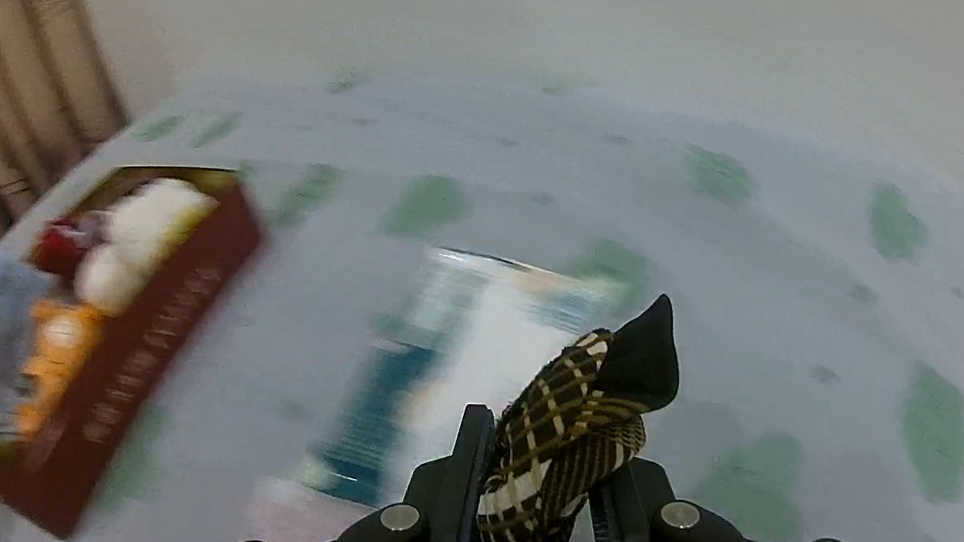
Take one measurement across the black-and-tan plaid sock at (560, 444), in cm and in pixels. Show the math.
Real span ≈ 2.1 cm
Edge pixels: (509, 405), (603, 477)
Apparent span = √((603 - 509)² + (477 - 405)²) = 118 px
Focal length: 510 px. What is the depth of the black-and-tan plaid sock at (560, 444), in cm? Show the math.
Depth = focal length × real span / apparent span = 510 × 2.1 / 118 = 9.1 cm
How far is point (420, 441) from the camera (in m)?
0.166
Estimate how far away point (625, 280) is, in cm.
25.3
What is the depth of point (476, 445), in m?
0.093
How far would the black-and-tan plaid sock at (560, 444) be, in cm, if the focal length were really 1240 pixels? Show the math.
Depth = focal length × real span / apparent span = 1240 × 2.1 / 118 = 22.1 cm
